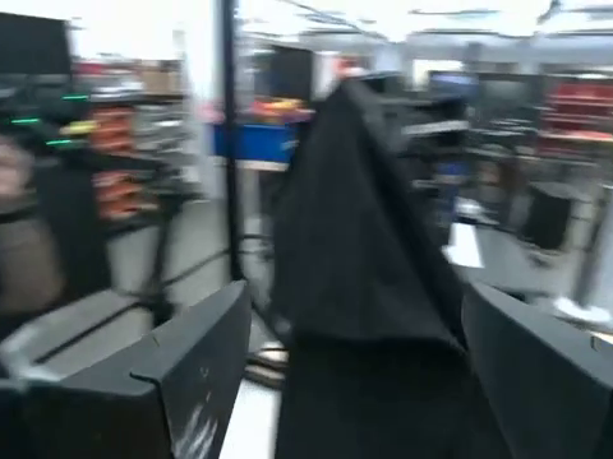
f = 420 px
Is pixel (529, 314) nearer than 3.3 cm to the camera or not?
nope
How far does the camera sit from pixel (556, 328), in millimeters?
75
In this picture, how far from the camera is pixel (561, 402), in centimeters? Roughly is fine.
7
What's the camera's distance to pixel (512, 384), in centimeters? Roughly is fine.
8
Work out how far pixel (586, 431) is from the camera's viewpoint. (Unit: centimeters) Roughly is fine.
6
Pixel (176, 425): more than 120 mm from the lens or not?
nope
